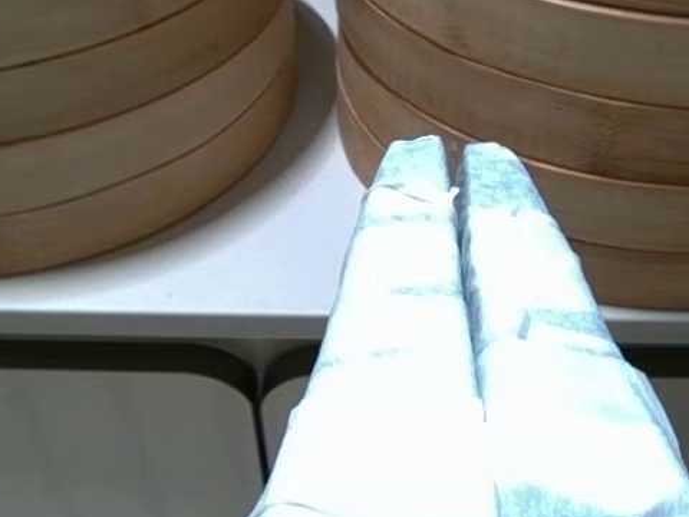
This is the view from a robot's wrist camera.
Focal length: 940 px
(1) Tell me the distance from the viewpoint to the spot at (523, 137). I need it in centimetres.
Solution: 34.6 centimetres
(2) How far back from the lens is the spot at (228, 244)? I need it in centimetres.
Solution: 40.7 centimetres
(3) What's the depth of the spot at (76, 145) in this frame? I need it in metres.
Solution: 0.360 metres
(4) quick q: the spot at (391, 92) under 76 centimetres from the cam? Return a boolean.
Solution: true
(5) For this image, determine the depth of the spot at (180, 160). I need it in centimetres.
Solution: 39.4 centimetres
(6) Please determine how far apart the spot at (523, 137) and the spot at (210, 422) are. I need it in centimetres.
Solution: 19.2 centimetres
